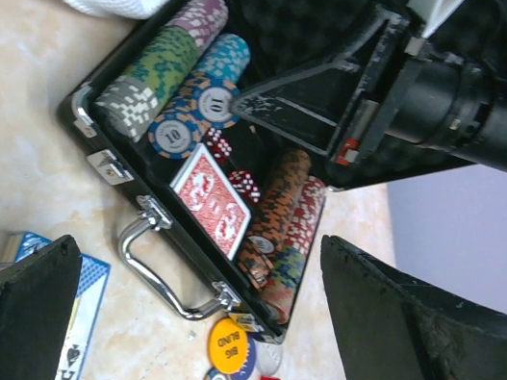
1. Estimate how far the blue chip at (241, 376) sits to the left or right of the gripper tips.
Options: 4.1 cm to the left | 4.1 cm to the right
4.1 cm to the right
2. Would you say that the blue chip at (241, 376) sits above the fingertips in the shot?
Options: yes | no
no
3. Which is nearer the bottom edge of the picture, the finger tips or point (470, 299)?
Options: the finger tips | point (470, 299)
point (470, 299)
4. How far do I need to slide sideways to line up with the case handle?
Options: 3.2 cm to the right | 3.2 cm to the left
3.2 cm to the left
